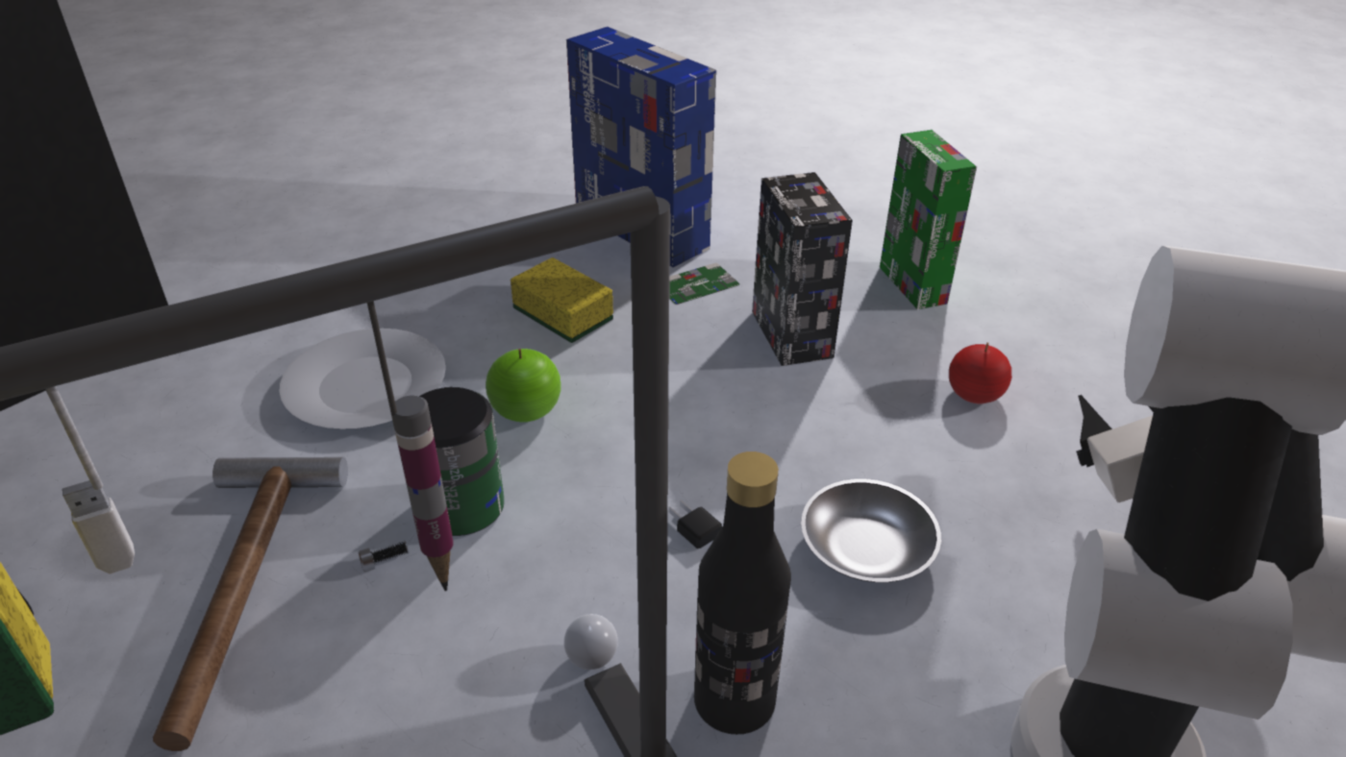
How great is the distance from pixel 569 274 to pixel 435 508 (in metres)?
0.679

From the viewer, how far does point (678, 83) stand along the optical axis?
106.0cm

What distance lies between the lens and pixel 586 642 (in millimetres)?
735

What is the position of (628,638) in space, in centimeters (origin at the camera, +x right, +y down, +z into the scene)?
(-3.4, 20.0, 78.2)

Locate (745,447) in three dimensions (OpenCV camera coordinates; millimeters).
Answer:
(68, 65, 953)

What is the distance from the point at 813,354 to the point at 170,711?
2.153ft

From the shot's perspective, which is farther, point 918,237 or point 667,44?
point 667,44

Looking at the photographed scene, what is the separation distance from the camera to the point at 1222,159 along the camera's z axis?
1.430 metres

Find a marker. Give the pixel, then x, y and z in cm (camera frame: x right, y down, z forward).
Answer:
(424, 482), at (-10.9, 4.6, 44.3)

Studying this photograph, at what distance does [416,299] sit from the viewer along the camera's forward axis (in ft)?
3.744

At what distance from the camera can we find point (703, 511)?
0.866 meters

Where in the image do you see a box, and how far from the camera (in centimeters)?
(800,267), 97.7 centimeters

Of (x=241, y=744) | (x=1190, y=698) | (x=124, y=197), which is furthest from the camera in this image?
(x=124, y=197)

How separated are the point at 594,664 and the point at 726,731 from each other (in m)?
0.106

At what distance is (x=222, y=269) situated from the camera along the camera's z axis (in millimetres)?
1186

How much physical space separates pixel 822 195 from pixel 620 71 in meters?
0.283

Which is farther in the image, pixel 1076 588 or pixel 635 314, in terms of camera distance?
pixel 1076 588

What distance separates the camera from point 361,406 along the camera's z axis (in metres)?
0.988

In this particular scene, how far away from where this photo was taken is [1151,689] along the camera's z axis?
58.3cm
